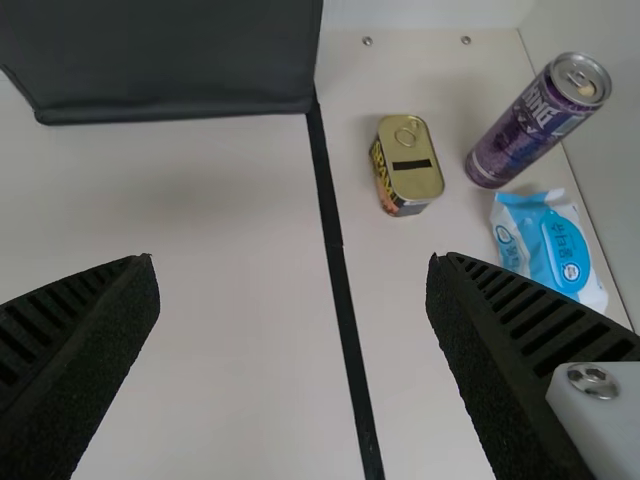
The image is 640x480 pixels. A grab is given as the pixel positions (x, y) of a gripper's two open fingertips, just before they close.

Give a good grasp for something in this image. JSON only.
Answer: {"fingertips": [[522, 74], [590, 132]]}

